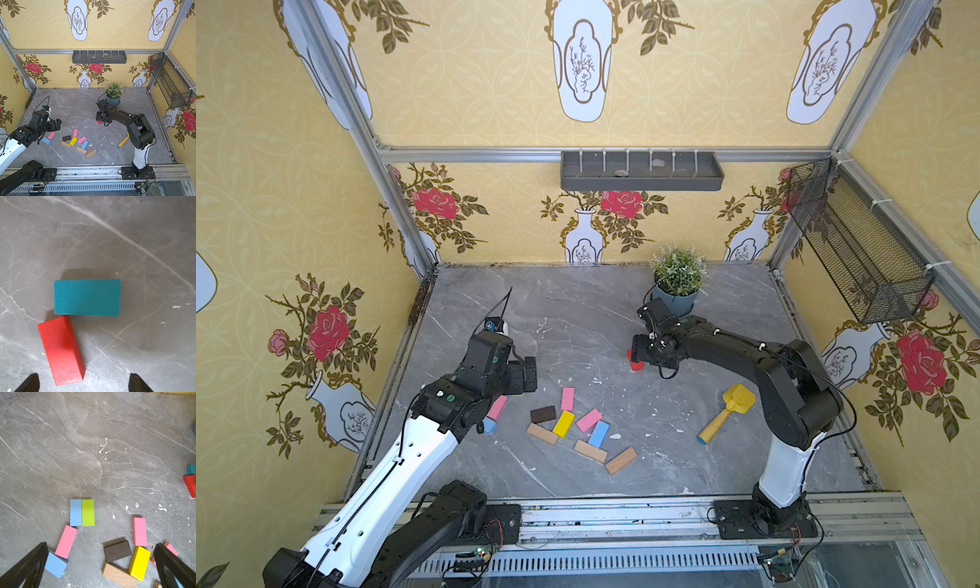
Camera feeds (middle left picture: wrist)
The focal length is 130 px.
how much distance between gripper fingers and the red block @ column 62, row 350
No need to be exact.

3 cm

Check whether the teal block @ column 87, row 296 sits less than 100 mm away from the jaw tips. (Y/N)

Y

